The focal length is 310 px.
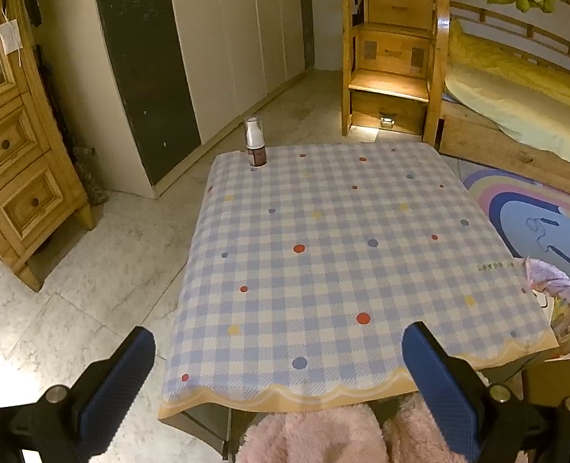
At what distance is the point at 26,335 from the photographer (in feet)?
2.498

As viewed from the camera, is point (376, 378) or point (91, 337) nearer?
point (376, 378)

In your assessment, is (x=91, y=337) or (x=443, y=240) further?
(x=91, y=337)

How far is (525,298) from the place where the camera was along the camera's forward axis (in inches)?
12.10

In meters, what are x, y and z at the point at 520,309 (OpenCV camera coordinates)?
(0.298, 0.093, 0.296)

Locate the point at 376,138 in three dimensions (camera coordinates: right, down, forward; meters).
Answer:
(0.479, -0.488, 1.519)

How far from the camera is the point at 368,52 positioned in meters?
1.501

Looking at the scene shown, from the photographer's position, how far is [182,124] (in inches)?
50.49

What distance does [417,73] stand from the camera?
4.822 feet

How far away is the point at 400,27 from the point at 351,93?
66.2 cm

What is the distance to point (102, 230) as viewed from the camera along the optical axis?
3.741 ft

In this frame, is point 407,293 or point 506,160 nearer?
point 407,293

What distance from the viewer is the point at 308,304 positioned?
0.335 meters

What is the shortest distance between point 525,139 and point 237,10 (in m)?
1.614

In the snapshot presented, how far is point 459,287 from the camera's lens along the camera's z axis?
333mm

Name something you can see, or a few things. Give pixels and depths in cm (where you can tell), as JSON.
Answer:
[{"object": "blue checked cloth", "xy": [329, 258], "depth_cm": 38.4}, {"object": "clear cap", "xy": [254, 142]}]

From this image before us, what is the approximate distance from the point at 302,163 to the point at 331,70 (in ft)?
8.323

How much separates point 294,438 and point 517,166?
5.254 feet
